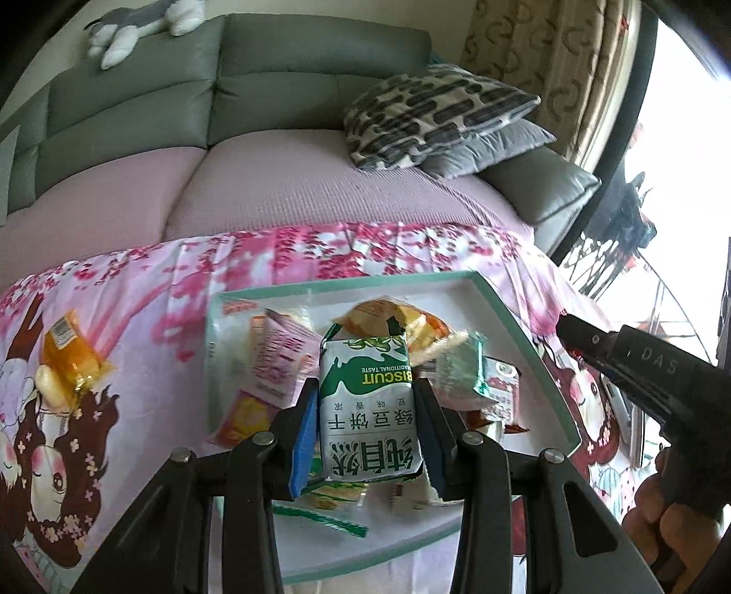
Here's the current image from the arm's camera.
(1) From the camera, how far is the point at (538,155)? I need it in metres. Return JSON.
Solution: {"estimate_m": 0.549}
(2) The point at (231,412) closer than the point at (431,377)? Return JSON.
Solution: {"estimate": true}
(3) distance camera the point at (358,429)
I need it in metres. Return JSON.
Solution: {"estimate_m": 0.100}
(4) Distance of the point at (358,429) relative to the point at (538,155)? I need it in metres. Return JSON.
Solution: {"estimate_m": 0.795}
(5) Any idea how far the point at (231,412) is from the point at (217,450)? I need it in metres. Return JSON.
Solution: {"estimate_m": 0.029}
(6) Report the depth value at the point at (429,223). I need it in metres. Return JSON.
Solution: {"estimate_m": 0.446}
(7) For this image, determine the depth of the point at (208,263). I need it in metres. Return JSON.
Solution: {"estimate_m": 0.288}
